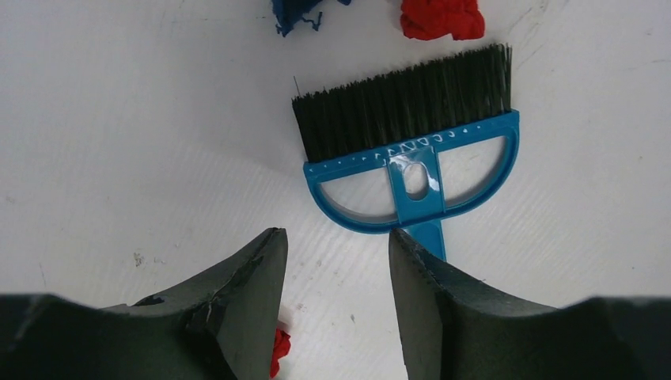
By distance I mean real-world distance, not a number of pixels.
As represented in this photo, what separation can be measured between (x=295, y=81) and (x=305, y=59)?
11mm

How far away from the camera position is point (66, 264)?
7.41 inches

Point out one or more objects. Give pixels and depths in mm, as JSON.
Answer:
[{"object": "small blue plastic hand brush", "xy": [408, 158], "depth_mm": 175}]

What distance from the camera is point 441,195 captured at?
0.185m

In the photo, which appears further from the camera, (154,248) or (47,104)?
(154,248)

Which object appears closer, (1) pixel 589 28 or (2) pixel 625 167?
(1) pixel 589 28

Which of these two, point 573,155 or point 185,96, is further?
point 573,155

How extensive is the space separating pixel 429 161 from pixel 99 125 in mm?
161

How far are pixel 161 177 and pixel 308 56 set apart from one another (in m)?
0.096

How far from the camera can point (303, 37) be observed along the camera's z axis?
0.492ft

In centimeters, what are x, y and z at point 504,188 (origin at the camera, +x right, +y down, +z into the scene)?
(8.8, -0.2, 19.2)

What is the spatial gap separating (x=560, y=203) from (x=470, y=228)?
2.14 inches

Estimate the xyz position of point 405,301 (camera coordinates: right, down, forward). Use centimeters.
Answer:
(1.8, 3.4, 10.7)

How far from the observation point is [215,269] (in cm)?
9.5

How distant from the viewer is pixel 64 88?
0.493 feet

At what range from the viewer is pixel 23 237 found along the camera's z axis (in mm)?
179

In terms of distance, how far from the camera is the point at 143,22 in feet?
0.467

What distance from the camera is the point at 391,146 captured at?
170 millimetres
